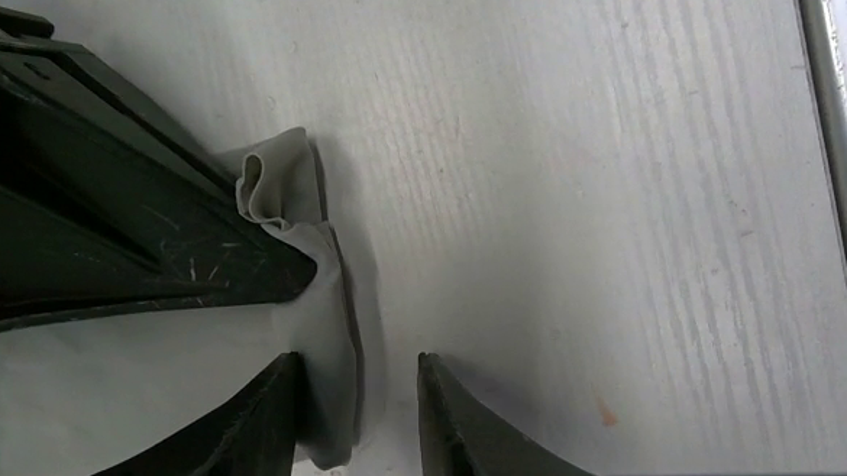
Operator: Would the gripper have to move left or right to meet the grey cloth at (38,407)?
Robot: left
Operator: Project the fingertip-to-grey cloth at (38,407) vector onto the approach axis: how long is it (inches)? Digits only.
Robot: 0.6
